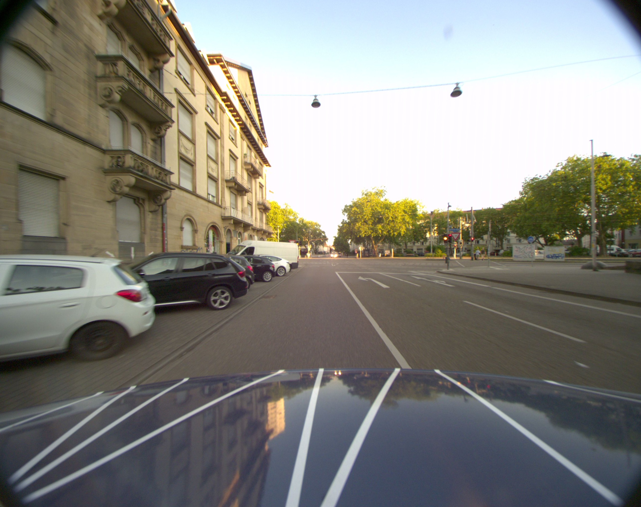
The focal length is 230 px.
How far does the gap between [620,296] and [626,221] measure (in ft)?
177

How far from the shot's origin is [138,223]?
36.7ft

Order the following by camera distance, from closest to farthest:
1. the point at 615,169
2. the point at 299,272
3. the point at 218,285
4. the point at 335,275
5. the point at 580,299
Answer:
the point at 218,285 → the point at 580,299 → the point at 335,275 → the point at 299,272 → the point at 615,169

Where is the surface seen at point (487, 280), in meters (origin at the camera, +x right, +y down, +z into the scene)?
(8.88, 1.29, 12.05)

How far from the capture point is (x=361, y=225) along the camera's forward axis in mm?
61632

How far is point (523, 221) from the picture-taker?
169 feet

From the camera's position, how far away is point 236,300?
6.41 m

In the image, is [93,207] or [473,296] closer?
[473,296]

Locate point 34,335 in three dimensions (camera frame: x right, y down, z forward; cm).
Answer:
(-359, 99, 282)

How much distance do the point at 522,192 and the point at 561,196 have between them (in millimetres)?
15670

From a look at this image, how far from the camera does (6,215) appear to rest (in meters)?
6.39

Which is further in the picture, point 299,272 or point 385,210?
point 385,210

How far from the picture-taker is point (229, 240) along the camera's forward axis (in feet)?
72.5

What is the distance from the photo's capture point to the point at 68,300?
323 centimetres

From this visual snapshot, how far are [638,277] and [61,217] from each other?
24879mm

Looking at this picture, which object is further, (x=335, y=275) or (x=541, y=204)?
(x=541, y=204)

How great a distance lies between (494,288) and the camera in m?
10.1

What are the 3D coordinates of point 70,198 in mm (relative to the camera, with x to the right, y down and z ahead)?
(-8949, -2062, 8031)

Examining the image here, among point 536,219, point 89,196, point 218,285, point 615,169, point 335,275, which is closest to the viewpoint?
point 218,285

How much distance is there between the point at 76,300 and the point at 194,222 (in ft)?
45.5

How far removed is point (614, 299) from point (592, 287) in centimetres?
241

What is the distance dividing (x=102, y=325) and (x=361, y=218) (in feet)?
195

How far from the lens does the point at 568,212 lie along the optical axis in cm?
4479
